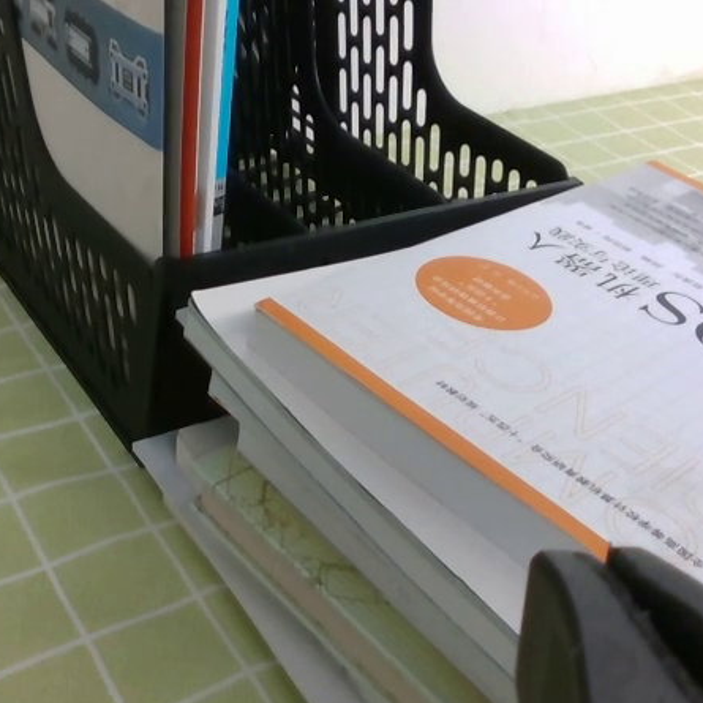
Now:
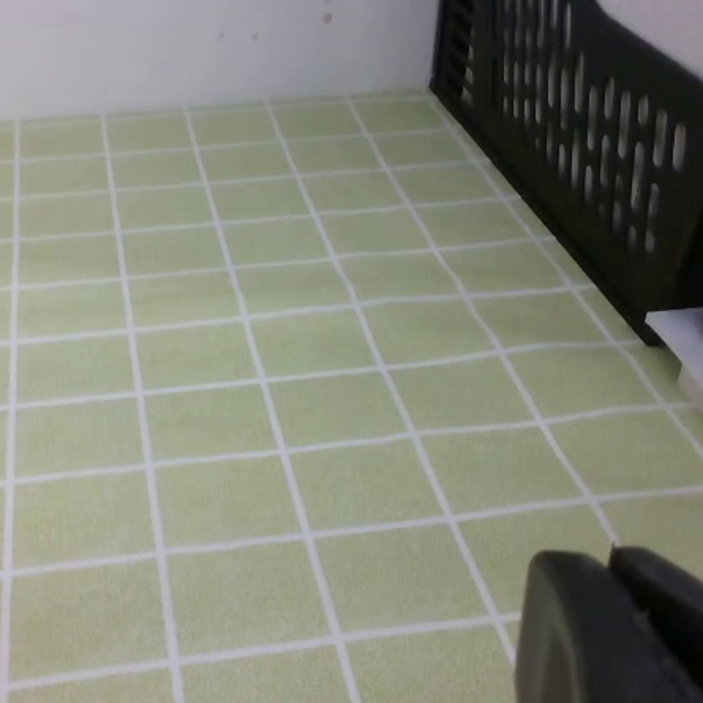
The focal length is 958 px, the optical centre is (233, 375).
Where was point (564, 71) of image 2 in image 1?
[44, 219]
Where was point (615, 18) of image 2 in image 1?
[70, 184]
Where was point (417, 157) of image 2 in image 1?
out of view
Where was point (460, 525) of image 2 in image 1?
out of view
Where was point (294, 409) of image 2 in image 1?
out of view
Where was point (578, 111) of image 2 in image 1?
[61, 256]
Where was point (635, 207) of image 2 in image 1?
[114, 348]
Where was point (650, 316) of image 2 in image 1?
[135, 445]
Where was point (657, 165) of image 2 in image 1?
[121, 314]
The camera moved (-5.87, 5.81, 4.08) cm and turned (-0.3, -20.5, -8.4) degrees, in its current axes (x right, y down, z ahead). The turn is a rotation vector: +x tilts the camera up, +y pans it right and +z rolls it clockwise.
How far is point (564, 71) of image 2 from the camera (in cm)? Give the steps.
Same point in image 1: (44, 219)
Lens distortion: small
With the camera's turn undone = (44, 219) rotated by (0.3, 20.5, 8.4) degrees = (415, 213)
Disparity in x = 415 - 564 = -149 px
Pixels from centre = 415 - 233 = 182 px
Depth = (focal length · move right - pixels from centre · move ahead) / disparity = (958 · (-5.87) - 182 · 4.08) / (-149) = (-5623.46 - 742.56) / (-149) = -6366.02 / (-149) = 42.7 cm
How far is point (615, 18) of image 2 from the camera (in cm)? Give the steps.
Same point in image 1: (70, 184)
Lens distortion: small
With the camera's turn undone = (70, 184) rotated by (0.3, 20.5, 8.4) degrees = (446, 181)
Disparity in x = 446 - 615 = -169 px
Pixels from centre = 446 - 233 = 213 px
Depth = (focal length · move right - pixels from centre · move ahead) / disparity = (958 · (-5.87) - 213 · 4.08) / (-169) = (-5623.46 - 869.04) / (-169) = -6492.5 / (-169) = 38.4 cm
